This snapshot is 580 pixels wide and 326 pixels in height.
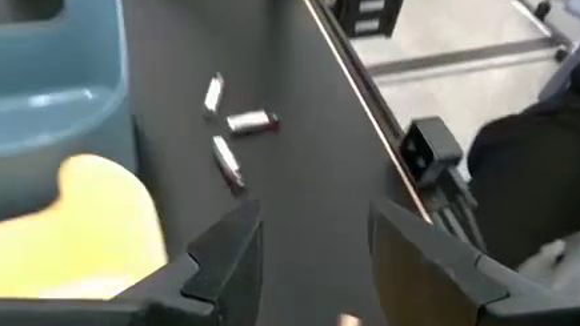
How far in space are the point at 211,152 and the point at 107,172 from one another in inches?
6.65

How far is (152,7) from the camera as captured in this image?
1.847 feet

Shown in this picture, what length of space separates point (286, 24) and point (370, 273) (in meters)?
0.346

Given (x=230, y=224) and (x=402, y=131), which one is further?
(x=402, y=131)

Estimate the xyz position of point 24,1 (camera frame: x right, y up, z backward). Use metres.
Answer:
(-0.354, 0.215, -0.552)

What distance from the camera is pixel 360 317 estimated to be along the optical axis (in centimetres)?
32.8

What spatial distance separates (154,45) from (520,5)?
2252 mm

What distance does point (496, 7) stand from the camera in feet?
7.114

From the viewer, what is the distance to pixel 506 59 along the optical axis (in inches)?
75.09

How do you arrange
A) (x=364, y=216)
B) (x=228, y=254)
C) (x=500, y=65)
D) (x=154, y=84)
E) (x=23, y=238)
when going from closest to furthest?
(x=228, y=254), (x=23, y=238), (x=364, y=216), (x=154, y=84), (x=500, y=65)

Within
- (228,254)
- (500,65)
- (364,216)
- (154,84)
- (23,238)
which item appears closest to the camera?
(228,254)

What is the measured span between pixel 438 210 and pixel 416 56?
1639 millimetres

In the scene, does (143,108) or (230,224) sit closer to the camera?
(230,224)

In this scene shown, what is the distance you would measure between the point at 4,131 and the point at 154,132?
0.472ft

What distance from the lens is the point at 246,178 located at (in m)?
0.396

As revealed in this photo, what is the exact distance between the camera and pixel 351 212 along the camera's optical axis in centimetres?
38.4

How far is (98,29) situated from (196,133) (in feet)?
0.443

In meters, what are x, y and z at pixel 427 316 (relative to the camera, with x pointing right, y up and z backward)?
(0.023, -0.026, -0.074)

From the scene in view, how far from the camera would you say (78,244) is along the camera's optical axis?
0.274 metres

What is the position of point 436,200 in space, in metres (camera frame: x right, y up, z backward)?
(0.123, -0.031, -0.366)

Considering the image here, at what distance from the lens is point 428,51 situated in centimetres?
189.6

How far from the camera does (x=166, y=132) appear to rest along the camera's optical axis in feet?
1.395
